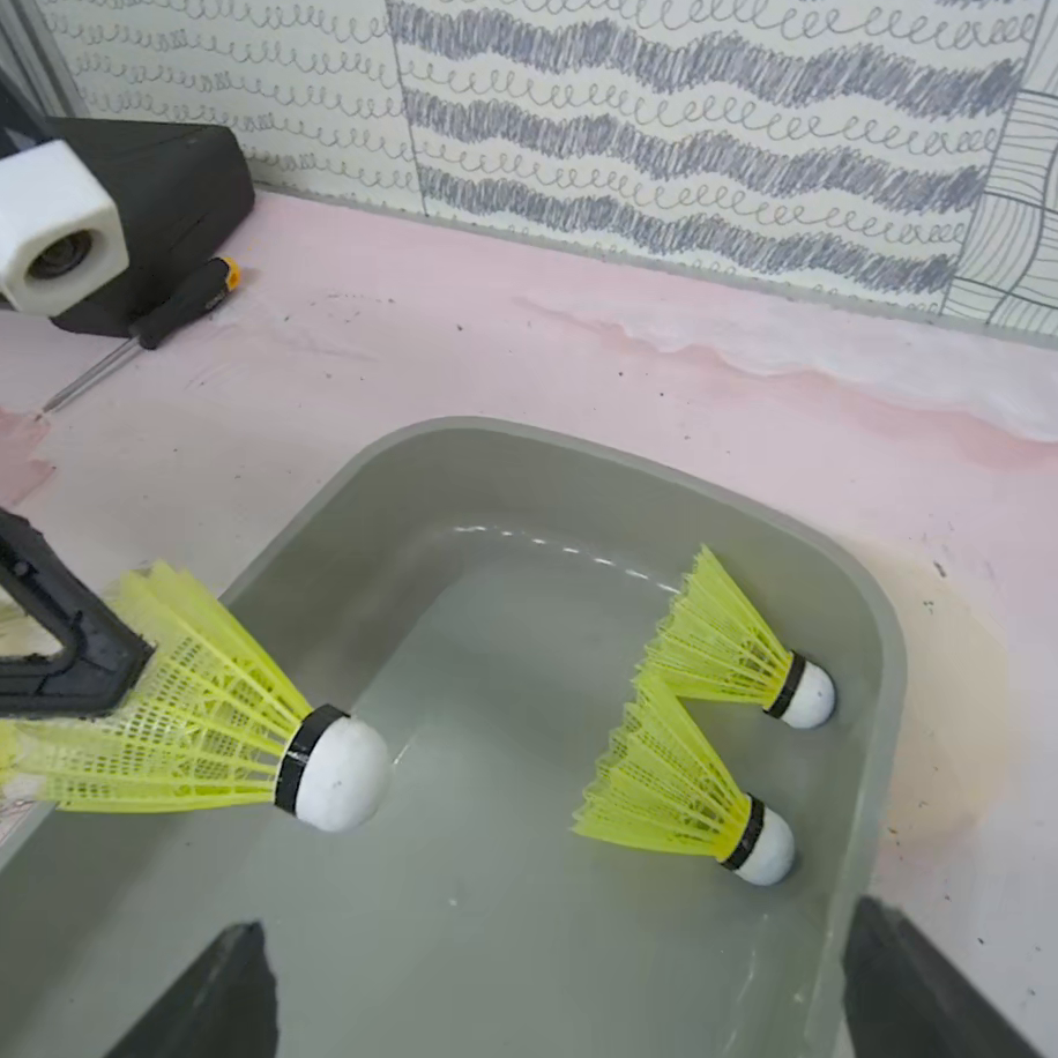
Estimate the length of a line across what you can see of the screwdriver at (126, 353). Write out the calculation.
Actual span ≈ 14.6 cm
Edge pixels: (66, 405), (236, 262)
Apparent span = √((236 − 66)² + (405 − 262)²) = 222 px
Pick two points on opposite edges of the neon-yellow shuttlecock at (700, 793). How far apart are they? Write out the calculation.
Actual span ≈ 7.5 cm
Edge pixels: (605, 752), (791, 833)
Apparent span = √((791 − 605)² + (833 − 752)²) = 203 px
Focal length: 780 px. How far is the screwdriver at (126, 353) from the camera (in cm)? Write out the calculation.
Distance = focal length × actual span ÷ apparent span = 780 × 14.6 ÷ 222 = 51.3 cm
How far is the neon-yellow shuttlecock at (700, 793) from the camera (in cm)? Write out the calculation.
Distance = focal length × actual span ÷ apparent span = 780 × 7.5 ÷ 203 = 28.8 cm
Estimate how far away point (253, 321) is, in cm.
55.3
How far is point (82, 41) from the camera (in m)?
0.696
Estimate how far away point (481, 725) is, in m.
0.343
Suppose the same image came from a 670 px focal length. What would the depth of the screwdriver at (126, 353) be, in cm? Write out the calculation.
Distance = focal length × actual span ÷ apparent span = 670 × 14.6 ÷ 222 = 44.1 cm
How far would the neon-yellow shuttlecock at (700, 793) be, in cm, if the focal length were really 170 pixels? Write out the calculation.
Distance = focal length × actual span ÷ apparent span = 170 × 7.5 ÷ 203 = 6.3 cm
